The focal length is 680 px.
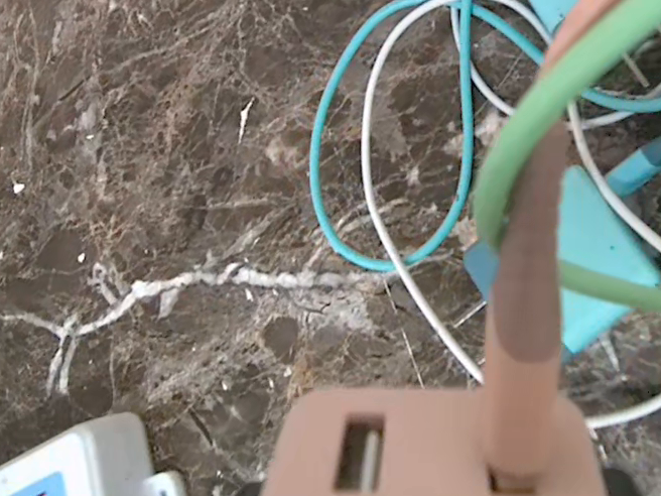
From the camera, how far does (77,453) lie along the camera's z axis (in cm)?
28.0

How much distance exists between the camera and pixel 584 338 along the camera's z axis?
0.191 meters

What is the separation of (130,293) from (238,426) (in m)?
0.076

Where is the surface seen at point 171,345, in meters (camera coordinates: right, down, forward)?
(-0.062, 0.034, 0.301)

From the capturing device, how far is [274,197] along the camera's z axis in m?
0.277

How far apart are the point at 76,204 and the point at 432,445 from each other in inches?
11.38

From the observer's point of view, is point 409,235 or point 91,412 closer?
point 409,235

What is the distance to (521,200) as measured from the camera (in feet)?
0.230

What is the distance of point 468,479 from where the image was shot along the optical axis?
0.076 meters

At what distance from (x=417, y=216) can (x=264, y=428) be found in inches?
3.77

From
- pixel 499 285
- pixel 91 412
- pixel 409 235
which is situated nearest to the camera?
pixel 499 285

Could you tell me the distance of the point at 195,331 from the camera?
0.294 metres

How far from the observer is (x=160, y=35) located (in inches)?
12.37

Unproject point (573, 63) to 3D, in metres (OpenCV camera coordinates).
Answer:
(0.025, -0.017, 0.063)

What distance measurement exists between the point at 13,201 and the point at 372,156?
7.82 inches

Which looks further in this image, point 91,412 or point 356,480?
point 91,412

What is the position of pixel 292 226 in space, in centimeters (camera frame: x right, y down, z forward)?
(-1.3, -0.9, 27.1)

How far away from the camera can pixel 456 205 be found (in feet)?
0.763

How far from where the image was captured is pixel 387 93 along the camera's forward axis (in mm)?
251

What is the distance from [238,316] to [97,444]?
0.064m

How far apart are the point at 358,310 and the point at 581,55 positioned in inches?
7.73

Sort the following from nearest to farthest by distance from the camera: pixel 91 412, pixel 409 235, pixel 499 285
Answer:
pixel 499 285 < pixel 409 235 < pixel 91 412
